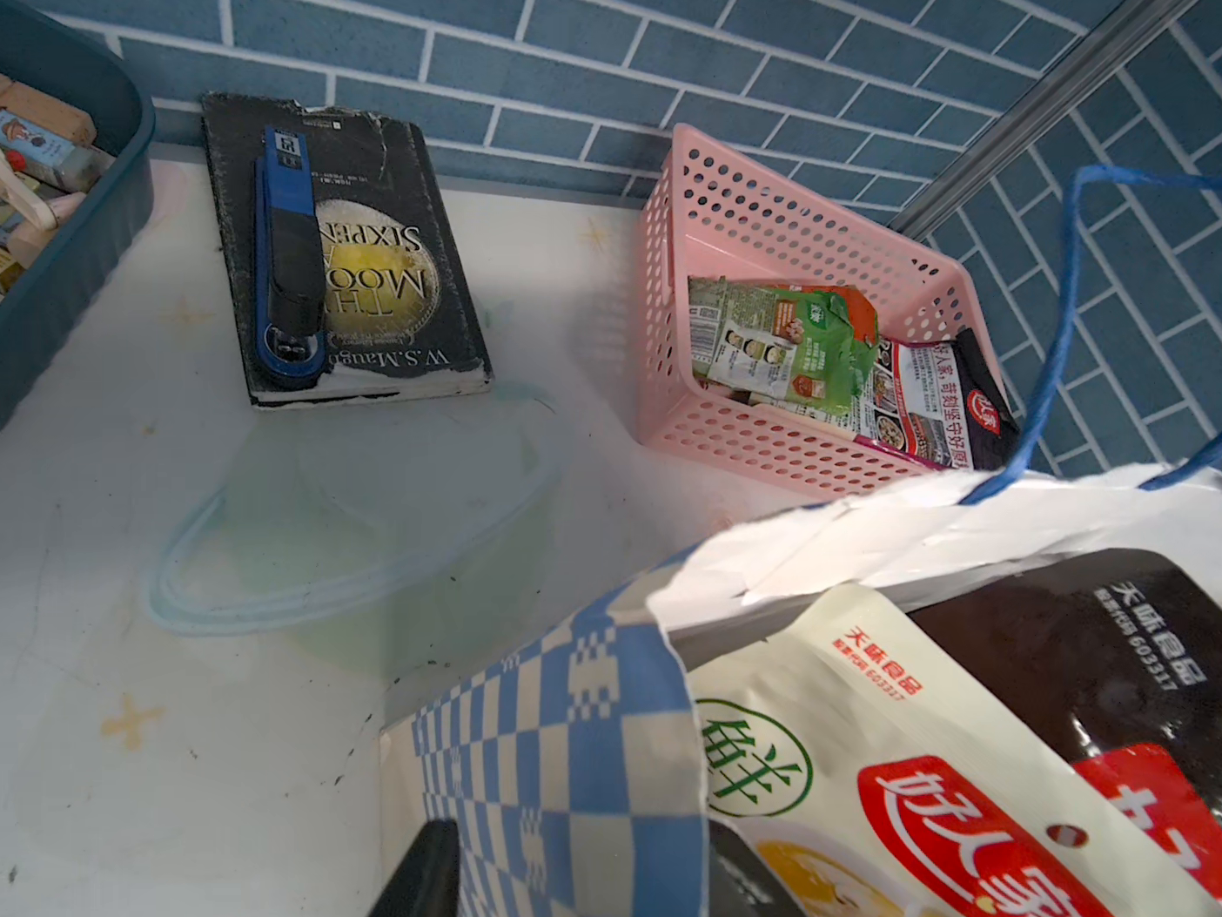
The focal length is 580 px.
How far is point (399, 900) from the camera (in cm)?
7.3
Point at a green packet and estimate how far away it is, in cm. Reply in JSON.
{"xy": [781, 341], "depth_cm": 47.7}
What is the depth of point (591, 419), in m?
0.437
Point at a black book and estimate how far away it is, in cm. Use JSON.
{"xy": [404, 334], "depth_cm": 37.6}
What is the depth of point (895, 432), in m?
0.486
